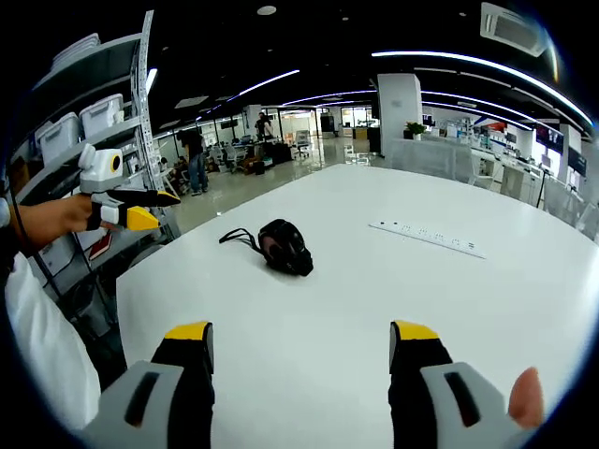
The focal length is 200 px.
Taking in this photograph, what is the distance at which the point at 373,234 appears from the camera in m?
0.42

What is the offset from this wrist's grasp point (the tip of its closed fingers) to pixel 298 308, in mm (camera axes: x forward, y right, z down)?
(151, -10, 52)

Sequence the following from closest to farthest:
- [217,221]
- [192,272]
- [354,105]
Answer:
1. [192,272]
2. [217,221]
3. [354,105]

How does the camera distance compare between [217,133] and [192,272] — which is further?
[217,133]

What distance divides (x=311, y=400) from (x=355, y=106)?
6129mm

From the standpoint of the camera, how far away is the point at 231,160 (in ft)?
16.71

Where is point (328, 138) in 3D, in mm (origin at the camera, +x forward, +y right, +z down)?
(5221, 770, -2662)

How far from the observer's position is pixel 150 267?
40.8cm

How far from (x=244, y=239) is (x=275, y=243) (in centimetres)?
17.6

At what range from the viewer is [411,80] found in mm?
3347

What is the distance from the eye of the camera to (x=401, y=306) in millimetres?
247

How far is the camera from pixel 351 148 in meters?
4.90

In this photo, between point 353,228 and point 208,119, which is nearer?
point 353,228

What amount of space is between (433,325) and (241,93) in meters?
6.34

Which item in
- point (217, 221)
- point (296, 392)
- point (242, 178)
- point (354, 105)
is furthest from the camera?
point (354, 105)

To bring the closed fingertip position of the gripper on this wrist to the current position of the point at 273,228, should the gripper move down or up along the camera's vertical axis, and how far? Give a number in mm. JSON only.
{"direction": "up", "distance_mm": 66}

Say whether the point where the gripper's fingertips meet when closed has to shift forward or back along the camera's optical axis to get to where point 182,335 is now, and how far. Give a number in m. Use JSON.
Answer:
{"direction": "back", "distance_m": 0.020}

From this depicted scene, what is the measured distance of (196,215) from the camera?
9.207 ft

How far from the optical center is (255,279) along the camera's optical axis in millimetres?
343

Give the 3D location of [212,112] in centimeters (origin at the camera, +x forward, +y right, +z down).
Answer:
(492.7, -280.2, -372.4)

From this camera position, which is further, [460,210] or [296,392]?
[460,210]

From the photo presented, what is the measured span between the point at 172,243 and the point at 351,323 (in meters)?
0.54

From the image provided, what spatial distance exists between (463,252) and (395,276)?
0.611 feet

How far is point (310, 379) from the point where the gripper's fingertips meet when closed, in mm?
120

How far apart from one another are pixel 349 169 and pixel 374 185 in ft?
0.95

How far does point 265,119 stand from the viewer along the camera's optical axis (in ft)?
15.80

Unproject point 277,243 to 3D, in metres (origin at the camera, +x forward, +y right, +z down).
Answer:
(0.321, -0.040, 0.020)
